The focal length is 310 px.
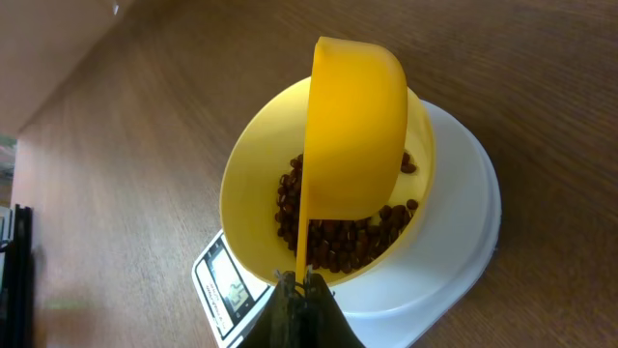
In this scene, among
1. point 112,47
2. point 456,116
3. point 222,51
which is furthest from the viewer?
point 112,47

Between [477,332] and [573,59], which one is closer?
[477,332]

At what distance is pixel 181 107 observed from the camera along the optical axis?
418 mm

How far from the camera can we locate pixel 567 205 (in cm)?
17.0

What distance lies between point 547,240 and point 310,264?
0.13 metres

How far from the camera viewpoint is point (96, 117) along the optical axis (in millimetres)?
553

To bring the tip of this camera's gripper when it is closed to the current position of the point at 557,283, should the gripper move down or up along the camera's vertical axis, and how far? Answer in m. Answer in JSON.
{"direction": "down", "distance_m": 0.021}

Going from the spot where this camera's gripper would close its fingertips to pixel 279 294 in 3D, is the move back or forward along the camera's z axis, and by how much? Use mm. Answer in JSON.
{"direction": "back", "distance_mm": 18}

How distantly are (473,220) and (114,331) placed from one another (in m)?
0.33

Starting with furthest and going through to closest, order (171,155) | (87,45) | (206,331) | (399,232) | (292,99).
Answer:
(87,45) → (171,155) → (206,331) → (292,99) → (399,232)

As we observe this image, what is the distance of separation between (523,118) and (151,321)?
1.115ft

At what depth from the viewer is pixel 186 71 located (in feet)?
1.49

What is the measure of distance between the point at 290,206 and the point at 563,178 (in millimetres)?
158

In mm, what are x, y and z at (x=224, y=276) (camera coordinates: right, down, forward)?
(-63, 79, 241)

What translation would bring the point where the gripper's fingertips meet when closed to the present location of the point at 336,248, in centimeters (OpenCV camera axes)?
(1.7, 0.7, 8.1)

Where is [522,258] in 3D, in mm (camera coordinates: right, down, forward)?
(118, 46, 170)

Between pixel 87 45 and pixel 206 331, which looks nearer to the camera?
pixel 206 331

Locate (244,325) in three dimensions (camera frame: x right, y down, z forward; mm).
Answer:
(-42, 104, 215)

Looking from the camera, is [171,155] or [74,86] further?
[74,86]

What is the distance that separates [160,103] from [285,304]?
452mm

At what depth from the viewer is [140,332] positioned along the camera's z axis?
0.28 metres

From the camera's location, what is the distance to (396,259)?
0.16 metres

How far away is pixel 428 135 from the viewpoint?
13.9 cm

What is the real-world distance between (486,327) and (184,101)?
1.328 feet

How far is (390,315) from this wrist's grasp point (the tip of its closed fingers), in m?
0.09

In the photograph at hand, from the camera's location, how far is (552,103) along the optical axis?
0.20m

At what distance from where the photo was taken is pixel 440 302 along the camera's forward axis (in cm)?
15.9
